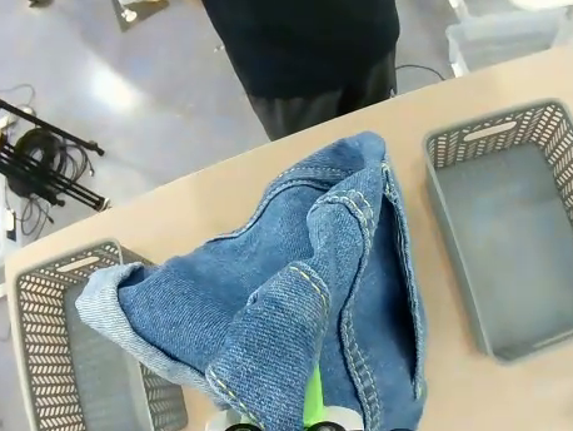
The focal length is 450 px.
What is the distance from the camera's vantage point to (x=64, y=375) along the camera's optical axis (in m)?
0.674

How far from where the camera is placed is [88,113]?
1998 millimetres

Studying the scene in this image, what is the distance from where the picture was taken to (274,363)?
0.109 meters

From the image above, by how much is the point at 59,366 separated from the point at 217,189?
40.6 cm

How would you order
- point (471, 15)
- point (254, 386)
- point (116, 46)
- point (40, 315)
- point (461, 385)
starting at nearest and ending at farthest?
point (254, 386) < point (461, 385) < point (40, 315) < point (471, 15) < point (116, 46)

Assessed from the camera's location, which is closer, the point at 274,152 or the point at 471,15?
the point at 274,152

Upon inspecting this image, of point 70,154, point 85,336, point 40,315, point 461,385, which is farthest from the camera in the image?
point 70,154

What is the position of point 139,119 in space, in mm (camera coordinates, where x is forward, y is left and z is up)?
(1911, 648, 431)

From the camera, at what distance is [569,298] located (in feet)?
1.851

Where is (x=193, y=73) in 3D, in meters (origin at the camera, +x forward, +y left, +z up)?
(1.912, 0.407, 0.632)

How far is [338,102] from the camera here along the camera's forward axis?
0.871 m

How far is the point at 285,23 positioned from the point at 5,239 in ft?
5.639

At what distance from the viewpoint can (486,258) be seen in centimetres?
61.0

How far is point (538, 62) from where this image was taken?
0.672m

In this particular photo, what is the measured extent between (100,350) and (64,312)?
0.344ft

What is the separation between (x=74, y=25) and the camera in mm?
2224

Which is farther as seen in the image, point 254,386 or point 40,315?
point 40,315

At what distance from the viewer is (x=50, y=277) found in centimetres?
69.0

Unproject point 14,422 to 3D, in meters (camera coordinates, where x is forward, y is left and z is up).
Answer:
(1.653, 1.247, -0.938)

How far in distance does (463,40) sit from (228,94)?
984 millimetres

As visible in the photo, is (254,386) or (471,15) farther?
(471,15)

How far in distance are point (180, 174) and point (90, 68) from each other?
2.871ft

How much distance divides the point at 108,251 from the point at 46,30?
2317 millimetres
